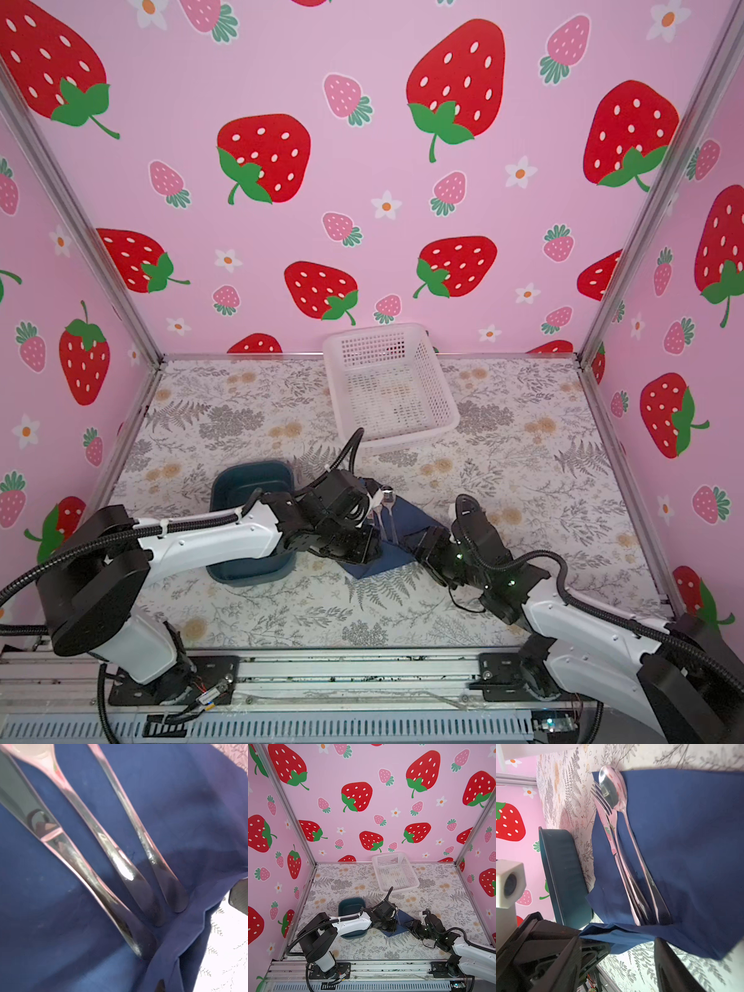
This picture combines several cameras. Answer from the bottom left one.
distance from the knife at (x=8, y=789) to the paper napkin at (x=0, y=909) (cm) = 5.2
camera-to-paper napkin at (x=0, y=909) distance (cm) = 10.5
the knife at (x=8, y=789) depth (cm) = 10.2
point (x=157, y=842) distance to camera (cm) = 12.5
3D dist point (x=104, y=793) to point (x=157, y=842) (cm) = 4.2
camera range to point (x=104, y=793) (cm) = 11.3
